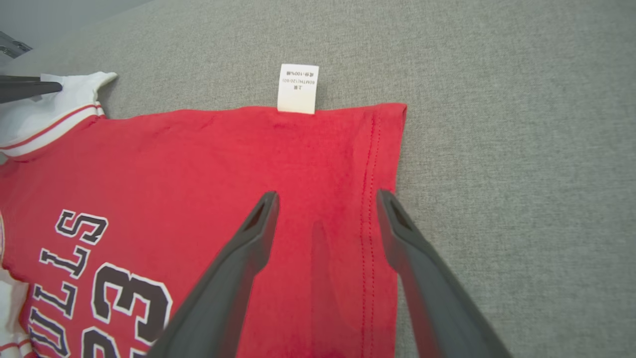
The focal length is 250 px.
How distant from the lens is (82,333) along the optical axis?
0.177m

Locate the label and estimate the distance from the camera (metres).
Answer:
(297, 88), 0.164 metres

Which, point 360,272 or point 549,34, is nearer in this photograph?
point 360,272

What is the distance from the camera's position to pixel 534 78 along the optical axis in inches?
5.84

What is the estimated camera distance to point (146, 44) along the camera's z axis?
0.851 ft

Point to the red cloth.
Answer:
[198,159]

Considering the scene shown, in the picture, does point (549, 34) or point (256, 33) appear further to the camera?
point (256, 33)

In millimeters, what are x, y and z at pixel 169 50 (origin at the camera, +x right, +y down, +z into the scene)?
(-149, -128, 242)

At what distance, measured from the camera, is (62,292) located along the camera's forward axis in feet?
0.625

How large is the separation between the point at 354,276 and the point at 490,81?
0.489 feet

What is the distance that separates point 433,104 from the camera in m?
0.158

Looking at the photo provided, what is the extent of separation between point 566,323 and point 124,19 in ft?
1.656

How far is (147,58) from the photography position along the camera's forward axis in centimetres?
24.9

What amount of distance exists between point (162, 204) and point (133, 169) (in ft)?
0.157

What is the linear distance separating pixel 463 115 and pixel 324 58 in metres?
0.108

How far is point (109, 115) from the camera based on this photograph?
0.235 metres

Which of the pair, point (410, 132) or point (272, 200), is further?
point (410, 132)

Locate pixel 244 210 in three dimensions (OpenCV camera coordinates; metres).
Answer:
(-0.049, 0.022, 0.165)

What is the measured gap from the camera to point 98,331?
173 mm
